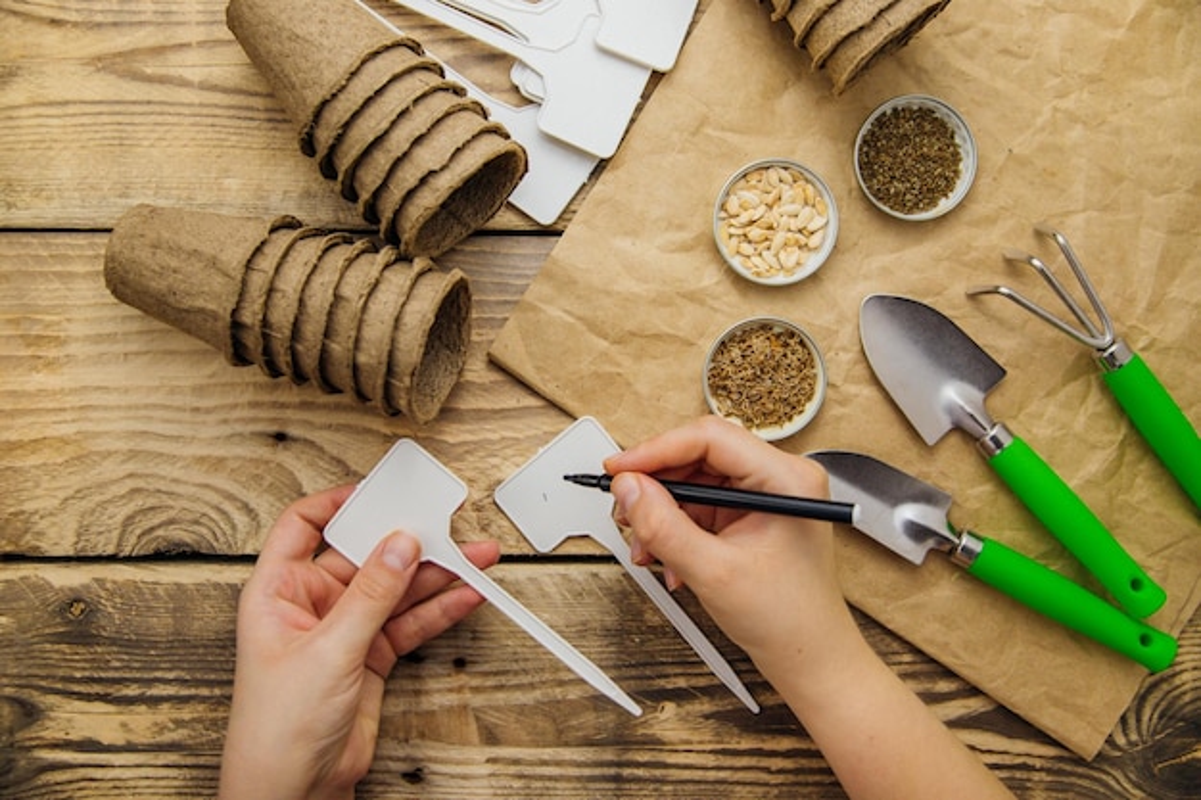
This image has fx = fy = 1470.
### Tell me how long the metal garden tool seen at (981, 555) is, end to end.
The estimate for the length of the metal garden tool seen at (981, 555) is 21.0 cm.

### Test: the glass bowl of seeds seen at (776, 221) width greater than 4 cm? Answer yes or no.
yes

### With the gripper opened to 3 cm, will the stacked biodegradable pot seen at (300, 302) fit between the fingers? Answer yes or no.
no

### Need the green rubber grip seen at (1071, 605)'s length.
Tip to tip, the green rubber grip seen at (1071, 605) measures about 11.1 cm.

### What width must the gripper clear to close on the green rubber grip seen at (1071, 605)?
Edge to edge, the green rubber grip seen at (1071, 605) spans 2.1 cm.

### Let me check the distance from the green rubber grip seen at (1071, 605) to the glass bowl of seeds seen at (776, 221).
In the real scene, the green rubber grip seen at (1071, 605) and the glass bowl of seeds seen at (776, 221) are separated by 24.3 cm, point to point.

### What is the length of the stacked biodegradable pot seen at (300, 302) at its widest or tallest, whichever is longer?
The span of the stacked biodegradable pot seen at (300, 302) along its longest direction is 17.5 cm.

